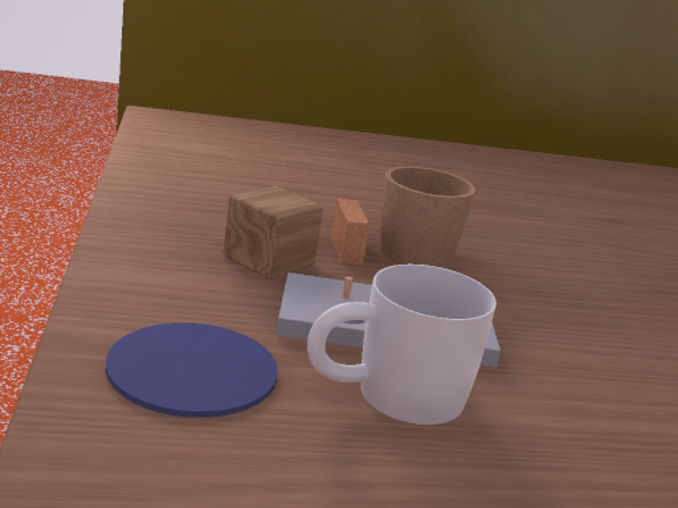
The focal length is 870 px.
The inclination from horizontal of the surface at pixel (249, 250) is 90°.
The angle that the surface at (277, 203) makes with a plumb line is 90°.
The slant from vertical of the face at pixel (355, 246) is 0°.
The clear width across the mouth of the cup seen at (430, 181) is 66 mm.
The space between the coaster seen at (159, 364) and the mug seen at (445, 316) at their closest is 28 mm.
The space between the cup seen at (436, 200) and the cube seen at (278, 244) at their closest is 64 mm.
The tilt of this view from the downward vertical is 67°.
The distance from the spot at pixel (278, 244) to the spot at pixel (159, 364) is 160 mm.
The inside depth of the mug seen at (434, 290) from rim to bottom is 66 mm.
